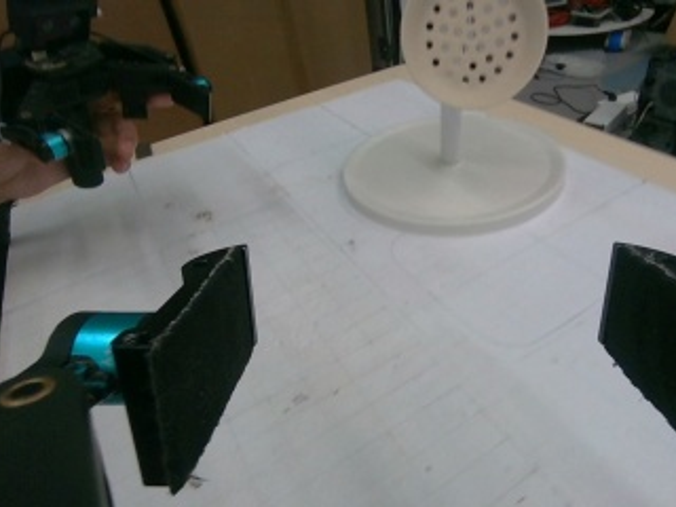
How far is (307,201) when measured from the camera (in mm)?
437

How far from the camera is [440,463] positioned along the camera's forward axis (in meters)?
0.23

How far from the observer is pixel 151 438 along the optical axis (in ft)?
0.22

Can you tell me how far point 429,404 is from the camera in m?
0.25

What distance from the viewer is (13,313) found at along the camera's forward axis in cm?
38.0

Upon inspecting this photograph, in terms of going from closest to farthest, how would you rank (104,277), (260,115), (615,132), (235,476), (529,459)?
(529,459)
(235,476)
(104,277)
(260,115)
(615,132)

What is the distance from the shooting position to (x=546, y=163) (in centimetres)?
40.0

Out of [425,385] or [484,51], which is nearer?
[425,385]

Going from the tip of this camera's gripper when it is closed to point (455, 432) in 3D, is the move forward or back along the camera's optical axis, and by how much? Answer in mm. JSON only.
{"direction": "forward", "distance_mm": 126}

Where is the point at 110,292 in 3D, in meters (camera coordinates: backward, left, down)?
(-0.381, 0.179, 0.031)

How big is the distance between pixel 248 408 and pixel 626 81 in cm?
235.7

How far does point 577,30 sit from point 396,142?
92.33 inches

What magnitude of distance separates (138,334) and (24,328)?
0.36 meters

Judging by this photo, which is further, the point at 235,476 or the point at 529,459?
the point at 235,476

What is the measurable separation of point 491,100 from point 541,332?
0.556ft

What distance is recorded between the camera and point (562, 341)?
266 mm

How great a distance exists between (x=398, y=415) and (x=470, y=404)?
1.57 inches

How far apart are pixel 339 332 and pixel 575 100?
204.5 centimetres

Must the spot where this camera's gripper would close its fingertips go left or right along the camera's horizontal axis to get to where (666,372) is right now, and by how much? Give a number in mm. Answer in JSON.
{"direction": "right", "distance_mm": 39}

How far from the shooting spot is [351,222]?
39.9 centimetres

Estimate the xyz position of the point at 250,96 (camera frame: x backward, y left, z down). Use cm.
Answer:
(-193.4, 35.6, -65.1)

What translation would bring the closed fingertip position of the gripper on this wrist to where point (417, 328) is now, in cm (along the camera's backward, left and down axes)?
(-18.4, -3.3, 4.2)

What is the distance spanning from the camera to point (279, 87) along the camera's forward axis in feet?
6.47

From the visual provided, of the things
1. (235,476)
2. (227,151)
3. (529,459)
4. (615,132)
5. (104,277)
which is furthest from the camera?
(615,132)

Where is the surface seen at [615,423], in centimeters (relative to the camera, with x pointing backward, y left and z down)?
(-22.2, -14.2, 8.7)

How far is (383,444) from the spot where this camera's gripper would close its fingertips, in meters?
0.16

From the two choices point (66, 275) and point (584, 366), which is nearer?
point (584, 366)
